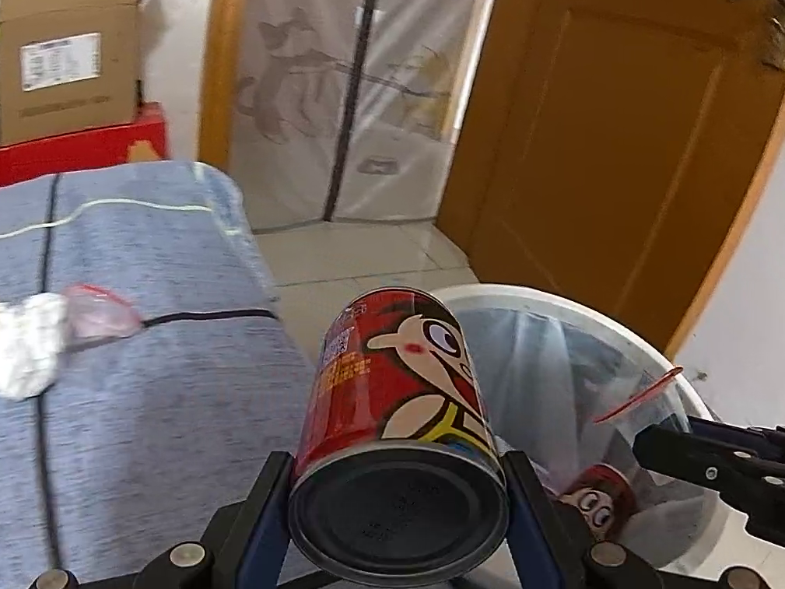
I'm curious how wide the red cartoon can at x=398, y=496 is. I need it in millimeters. around 43mm
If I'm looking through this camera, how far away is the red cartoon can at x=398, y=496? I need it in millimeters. around 100mm
